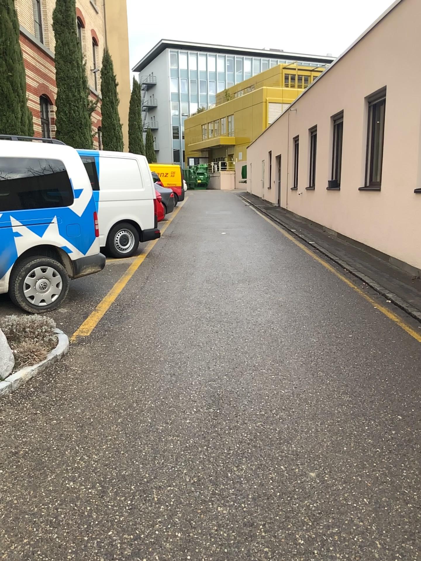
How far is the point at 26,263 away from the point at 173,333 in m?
1.70

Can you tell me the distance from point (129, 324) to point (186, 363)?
1.09 m

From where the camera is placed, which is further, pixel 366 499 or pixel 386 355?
pixel 386 355

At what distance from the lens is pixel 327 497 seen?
226cm

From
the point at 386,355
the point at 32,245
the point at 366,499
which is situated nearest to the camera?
the point at 366,499

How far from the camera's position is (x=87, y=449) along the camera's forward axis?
262 centimetres

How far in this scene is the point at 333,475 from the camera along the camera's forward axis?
2422 mm

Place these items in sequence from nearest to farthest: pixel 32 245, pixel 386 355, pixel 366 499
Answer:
pixel 366 499 < pixel 386 355 < pixel 32 245

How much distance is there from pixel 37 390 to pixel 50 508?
1.25 m

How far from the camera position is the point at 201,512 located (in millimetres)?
2150

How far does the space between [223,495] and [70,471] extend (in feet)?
2.67

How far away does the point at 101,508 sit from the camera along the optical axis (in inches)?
85.4

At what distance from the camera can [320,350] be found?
405 centimetres

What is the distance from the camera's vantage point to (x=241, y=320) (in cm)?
480

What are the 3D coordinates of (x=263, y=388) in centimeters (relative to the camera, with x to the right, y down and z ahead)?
(39, 83, 340)

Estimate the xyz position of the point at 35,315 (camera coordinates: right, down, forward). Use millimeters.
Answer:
(-1648, 390, 4406)

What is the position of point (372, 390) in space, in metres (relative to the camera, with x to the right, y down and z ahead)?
(1.18, 0.83, 3.36)

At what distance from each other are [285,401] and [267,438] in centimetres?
49

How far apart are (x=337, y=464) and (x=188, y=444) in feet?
2.72

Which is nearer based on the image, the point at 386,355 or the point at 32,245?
the point at 386,355

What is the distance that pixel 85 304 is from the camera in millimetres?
4992

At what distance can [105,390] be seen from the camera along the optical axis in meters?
3.32

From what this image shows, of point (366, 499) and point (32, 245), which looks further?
point (32, 245)
